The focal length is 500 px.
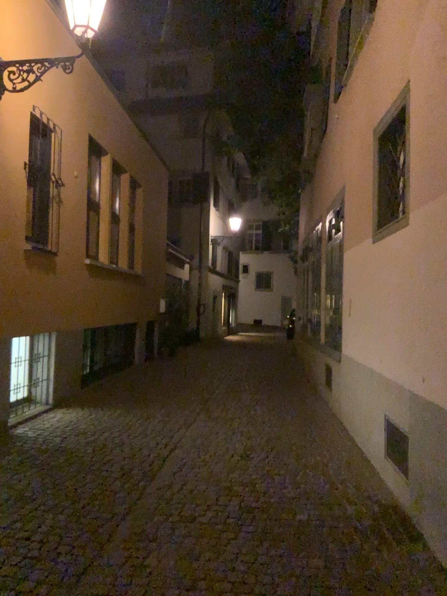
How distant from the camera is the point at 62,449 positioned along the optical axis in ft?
15.8

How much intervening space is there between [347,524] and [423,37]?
11.0ft

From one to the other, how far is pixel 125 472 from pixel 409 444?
2363 millimetres

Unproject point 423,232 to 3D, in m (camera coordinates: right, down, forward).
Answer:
(1.34, -0.39, 3.32)

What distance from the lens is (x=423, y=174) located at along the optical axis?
134 inches

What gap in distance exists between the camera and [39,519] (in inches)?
133

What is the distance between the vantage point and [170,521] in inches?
135

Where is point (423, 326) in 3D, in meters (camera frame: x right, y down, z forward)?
(1.31, 0.22, 3.26)

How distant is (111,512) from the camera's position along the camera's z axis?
356 centimetres

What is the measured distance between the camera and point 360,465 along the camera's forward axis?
180 inches

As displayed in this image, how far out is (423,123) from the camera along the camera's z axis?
343cm

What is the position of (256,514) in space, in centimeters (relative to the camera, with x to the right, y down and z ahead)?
(24, 159, 355)

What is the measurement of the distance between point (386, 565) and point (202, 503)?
141 centimetres

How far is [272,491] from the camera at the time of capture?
3.97 metres

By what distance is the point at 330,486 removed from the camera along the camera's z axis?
13.3 feet
